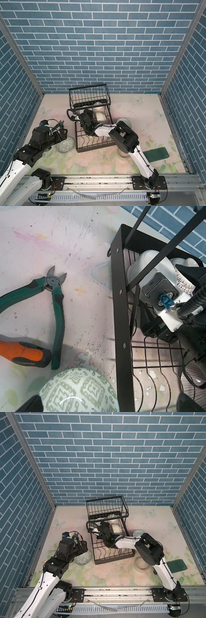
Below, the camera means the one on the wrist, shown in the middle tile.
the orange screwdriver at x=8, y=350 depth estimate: 190 mm
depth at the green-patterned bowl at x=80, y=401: 216 mm
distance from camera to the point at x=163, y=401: 273 mm
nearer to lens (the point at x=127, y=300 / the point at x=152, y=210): the point at x=127, y=300
